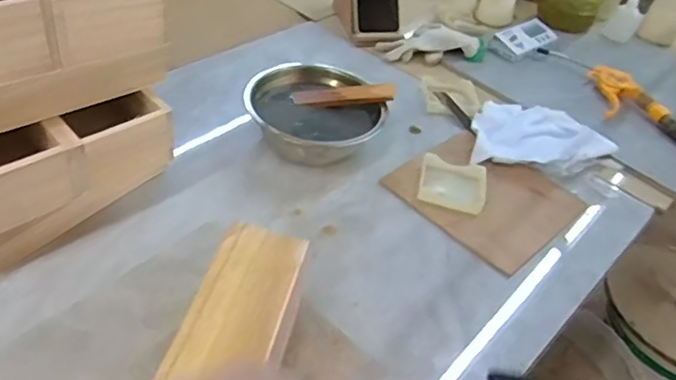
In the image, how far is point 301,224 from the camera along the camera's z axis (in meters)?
0.644

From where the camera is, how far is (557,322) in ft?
2.007

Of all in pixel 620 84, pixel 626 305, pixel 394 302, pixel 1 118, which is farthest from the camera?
pixel 626 305

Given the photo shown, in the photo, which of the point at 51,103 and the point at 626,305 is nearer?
the point at 51,103

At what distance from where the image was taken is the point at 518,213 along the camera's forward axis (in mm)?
710

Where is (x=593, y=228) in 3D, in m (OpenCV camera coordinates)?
(0.304, 0.045, 0.735)

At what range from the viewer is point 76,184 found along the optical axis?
50.5cm

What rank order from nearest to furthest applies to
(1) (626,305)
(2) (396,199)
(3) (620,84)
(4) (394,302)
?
1. (4) (394,302)
2. (2) (396,199)
3. (3) (620,84)
4. (1) (626,305)

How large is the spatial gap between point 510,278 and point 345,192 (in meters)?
0.204

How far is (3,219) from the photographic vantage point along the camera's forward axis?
18.54 inches

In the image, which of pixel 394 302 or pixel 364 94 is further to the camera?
pixel 364 94

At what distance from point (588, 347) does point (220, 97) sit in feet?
3.022

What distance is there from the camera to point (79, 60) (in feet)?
1.496

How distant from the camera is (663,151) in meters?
0.858

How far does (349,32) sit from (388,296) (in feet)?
1.833

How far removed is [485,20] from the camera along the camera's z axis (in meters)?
1.124

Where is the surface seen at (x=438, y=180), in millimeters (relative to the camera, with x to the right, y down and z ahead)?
(122, -13, 728)

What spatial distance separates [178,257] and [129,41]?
0.212 m

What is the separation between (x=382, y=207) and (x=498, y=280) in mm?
150

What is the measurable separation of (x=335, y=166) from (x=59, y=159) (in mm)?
335

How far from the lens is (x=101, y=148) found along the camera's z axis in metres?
0.503

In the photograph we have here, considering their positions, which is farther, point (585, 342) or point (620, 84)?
point (585, 342)

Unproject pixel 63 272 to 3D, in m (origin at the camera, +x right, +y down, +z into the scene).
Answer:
(-0.261, 0.078, 0.528)
